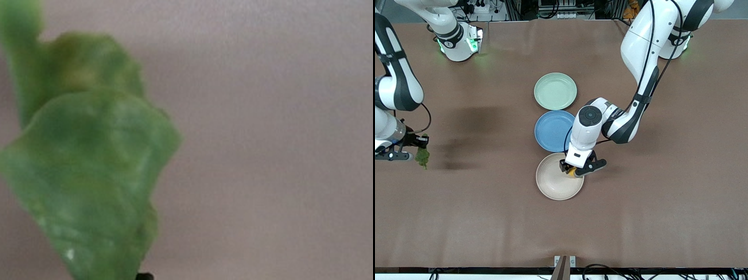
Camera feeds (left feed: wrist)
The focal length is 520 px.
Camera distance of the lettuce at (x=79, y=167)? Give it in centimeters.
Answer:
15.9 cm
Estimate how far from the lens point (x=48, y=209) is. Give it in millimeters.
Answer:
165 mm
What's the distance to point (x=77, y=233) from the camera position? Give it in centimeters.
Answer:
16.3 cm
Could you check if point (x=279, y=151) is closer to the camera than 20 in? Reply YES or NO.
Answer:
YES
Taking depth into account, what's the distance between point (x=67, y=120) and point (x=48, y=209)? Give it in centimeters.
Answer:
3.0 cm
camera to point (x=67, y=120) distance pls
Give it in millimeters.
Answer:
160 mm
